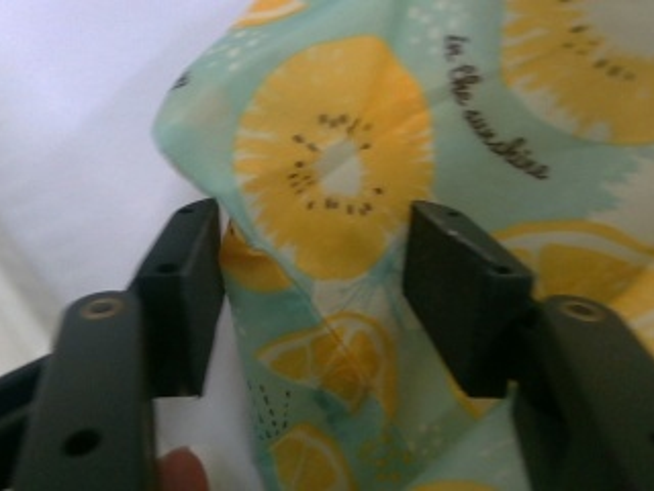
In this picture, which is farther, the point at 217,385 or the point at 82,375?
the point at 217,385

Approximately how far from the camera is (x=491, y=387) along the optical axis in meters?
0.081

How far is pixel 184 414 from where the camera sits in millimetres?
113

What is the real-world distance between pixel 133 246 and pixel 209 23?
75 millimetres

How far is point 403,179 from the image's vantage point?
0.111 m

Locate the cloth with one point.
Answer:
(334,172)

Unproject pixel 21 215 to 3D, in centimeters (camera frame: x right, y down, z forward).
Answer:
(-8.5, -0.8, 11.6)

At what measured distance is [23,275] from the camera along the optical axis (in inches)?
4.37

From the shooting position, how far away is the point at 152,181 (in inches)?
4.89

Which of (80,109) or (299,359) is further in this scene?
(80,109)

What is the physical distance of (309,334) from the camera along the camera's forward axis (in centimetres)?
10.4

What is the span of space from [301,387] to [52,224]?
8.2cm

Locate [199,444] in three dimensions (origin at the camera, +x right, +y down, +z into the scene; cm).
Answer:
(-3.3, 5.2, 11.2)

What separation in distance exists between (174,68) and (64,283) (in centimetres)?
7.2

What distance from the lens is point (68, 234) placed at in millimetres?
117

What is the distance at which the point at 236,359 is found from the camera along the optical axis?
0.371 ft

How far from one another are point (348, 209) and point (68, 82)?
3.66 inches
